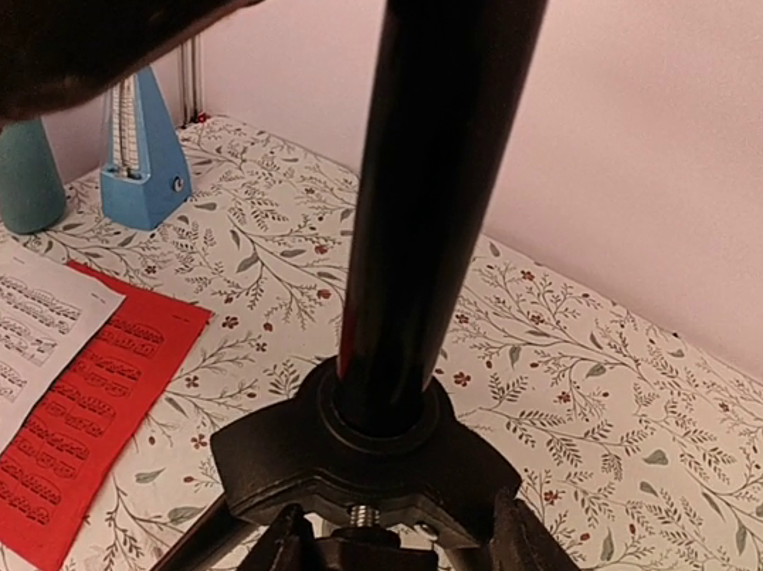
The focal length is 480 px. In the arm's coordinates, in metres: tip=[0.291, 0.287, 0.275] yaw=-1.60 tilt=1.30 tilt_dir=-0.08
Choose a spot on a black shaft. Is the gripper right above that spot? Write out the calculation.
Black shaft: at (467, 2)
Spot straight below the gripper: (404, 523)
Offset right in the picture ≈ -0.006 m (measured in the arm's xy plane; from this camera angle, the point appears right of the landing spot)
Offset up in the picture ≈ 0.016 m
Picture right, in the arm's axes = (cos(yaw), sin(yaw)) = (cos(-1.60), sin(-1.60)) = (-0.029, -1.000)
Picture up, in the arm's axes = (-sin(yaw), cos(yaw)) = (1.000, -0.029)
Move = offset right × picture right + offset up × picture up = -0.006 × (-0.029, -1.000) + 0.016 × (1.000, -0.029) = (0.016, 0.006) m
Target = tip + move = (0.291, 0.287) + (0.016, 0.006) = (0.307, 0.293) m
Length of the move = √(0.016² + 0.006²) = 0.017 m
Lined up (within 0.02 m)? 0.017 < 0.02, so yes
